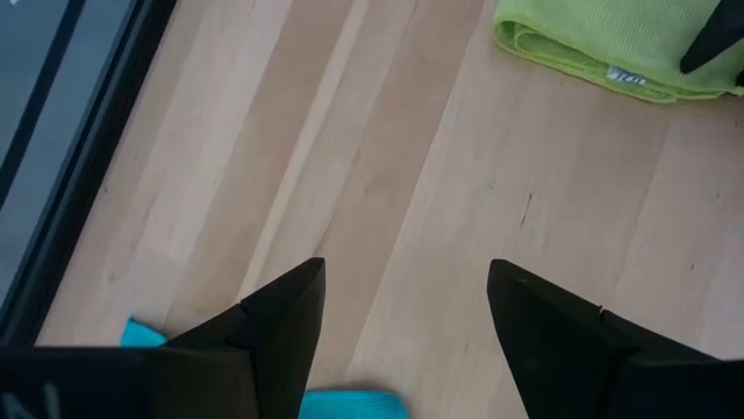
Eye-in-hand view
The distance from the fingertips to the lime green towel seen at (x=616, y=42) is 23.9 cm.
